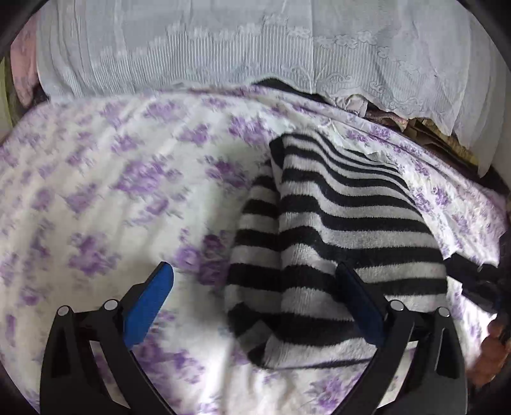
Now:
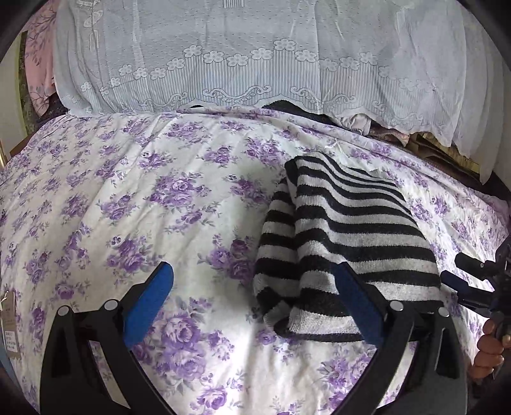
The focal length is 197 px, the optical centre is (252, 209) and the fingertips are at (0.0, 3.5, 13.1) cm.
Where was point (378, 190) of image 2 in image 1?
[380, 175]
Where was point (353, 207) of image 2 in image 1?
[351, 196]
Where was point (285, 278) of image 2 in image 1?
[264, 290]
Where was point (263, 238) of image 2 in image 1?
[239, 236]
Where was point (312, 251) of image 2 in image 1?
[299, 258]
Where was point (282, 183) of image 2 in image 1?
[266, 165]
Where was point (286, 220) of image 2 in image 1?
[268, 212]
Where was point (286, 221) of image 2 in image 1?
[268, 212]
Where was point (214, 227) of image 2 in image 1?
[182, 220]
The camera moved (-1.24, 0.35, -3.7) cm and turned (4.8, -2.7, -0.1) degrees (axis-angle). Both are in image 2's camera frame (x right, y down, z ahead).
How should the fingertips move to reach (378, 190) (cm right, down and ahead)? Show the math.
Match in image 1: (380, 175)
Lens distortion: too large to triangulate
Depth ≈ 21.7 cm
Right of the camera ≈ 16.3 cm
Down from the camera ≈ -2.5 cm
Offset = (right, down, depth) - fingertips = (16.3, -2.5, 21.7) - (0.0, 3.5, 13.1) = (16.3, -6.0, 8.6) cm
Is that point where the fingertips would close? no
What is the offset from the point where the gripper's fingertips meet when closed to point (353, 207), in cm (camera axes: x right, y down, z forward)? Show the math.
Match in image 1: (351, 196)
Lens distortion: too large to triangulate
Depth ≈ 19.2 cm
Right of the camera ≈ 10.8 cm
Down from the camera ≈ -0.2 cm
Offset = (right, down, depth) - fingertips = (10.8, -0.2, 19.2) - (0.0, 3.5, 13.1) = (10.8, -3.7, 6.1) cm
Is that point where the fingertips would close? no
